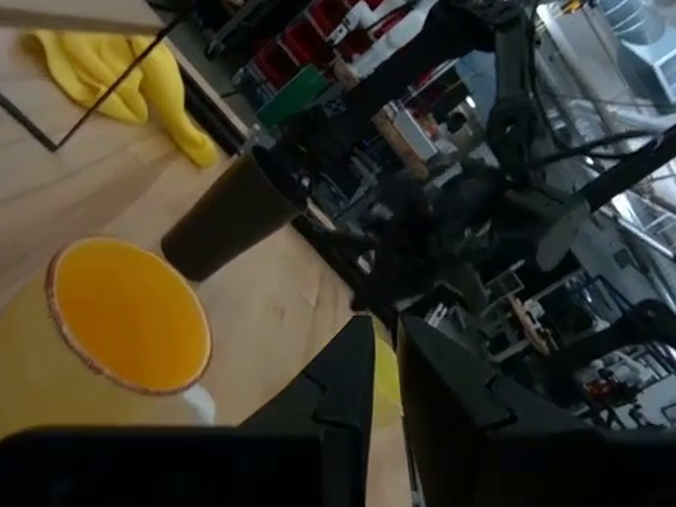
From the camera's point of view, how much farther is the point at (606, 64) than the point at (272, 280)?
3.10 m.
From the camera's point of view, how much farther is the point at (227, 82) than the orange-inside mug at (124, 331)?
3.19 m.
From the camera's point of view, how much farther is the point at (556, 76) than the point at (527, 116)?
3.48 m.
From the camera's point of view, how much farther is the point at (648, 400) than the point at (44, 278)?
2.75 m.
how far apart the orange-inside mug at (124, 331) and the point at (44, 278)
The distance is about 0.07 m.
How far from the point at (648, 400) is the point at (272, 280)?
roughly 3.31 m
